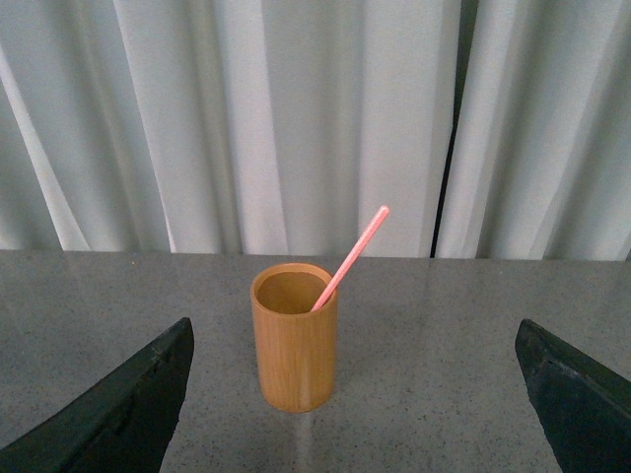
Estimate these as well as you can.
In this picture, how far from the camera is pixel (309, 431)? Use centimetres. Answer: About 37.4 cm.
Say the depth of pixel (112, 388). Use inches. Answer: About 2.8 in.
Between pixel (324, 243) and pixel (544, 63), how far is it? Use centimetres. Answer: About 40.4 cm.
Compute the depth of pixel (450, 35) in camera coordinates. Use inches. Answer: About 18.6 in.
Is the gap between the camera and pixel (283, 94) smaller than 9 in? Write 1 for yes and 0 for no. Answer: 0
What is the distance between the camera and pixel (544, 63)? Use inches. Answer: About 20.2 in.
